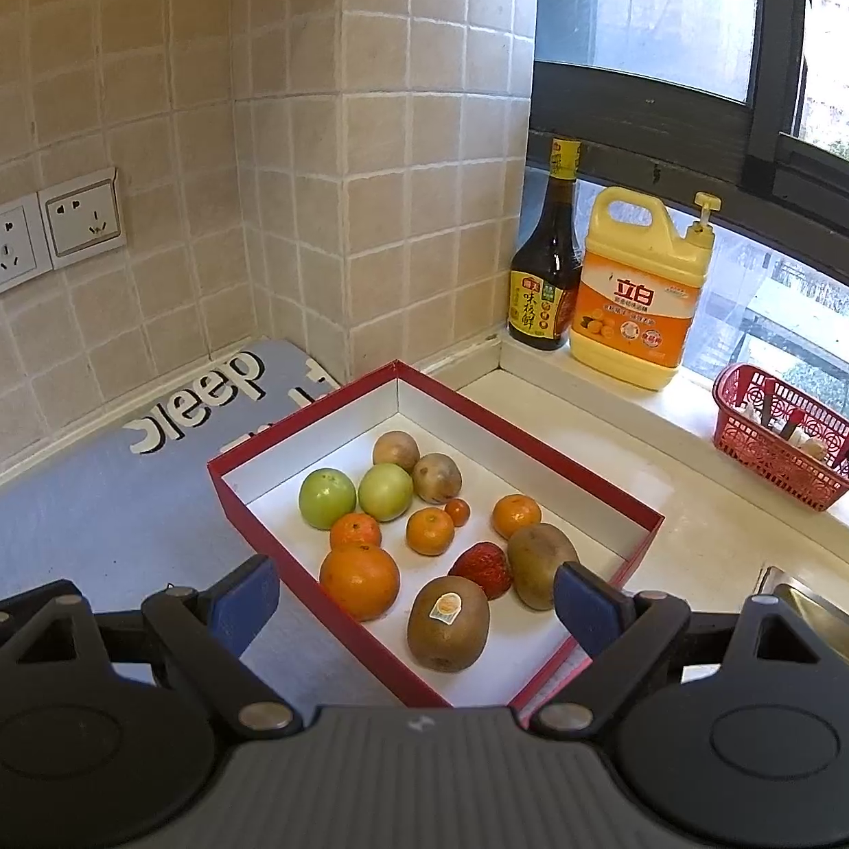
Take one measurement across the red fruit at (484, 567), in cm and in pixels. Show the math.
Actual size ≈ 4.5 cm
Opposite edges: (462, 553), (511, 584)
Size in the image = sqrt((511 - 462)^2 + (584 - 553)^2) = 58 px
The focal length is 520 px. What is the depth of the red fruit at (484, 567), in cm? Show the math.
Depth = focal length * actual size / size in the image = 520 * 4.5 / 58 = 40.3 cm
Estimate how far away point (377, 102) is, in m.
0.38
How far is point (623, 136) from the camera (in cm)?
47.1
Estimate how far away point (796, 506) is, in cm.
44.6
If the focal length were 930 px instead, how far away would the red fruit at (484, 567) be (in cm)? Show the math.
Depth = focal length * actual size / size in the image = 930 * 4.5 / 58 = 72.2 cm
